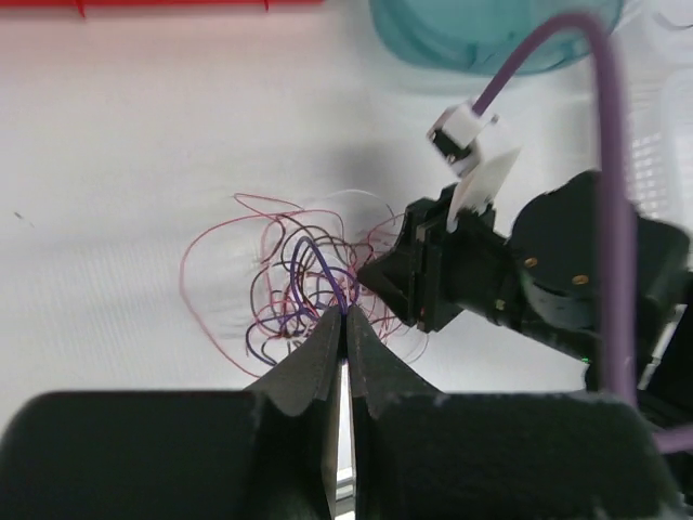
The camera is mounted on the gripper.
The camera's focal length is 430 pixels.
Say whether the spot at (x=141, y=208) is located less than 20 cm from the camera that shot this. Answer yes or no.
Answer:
No.
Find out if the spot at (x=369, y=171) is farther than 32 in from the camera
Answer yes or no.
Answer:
No.
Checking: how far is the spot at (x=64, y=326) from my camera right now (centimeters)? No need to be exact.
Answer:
Roughly 34 cm from the viewpoint.
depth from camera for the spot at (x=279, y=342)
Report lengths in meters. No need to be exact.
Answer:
Looks like 0.38 m.
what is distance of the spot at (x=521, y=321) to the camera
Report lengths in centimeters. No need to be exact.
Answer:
The camera is 26 cm from the spot at (x=521, y=321).
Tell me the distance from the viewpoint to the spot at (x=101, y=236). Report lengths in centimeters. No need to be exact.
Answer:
Looks like 35 cm.
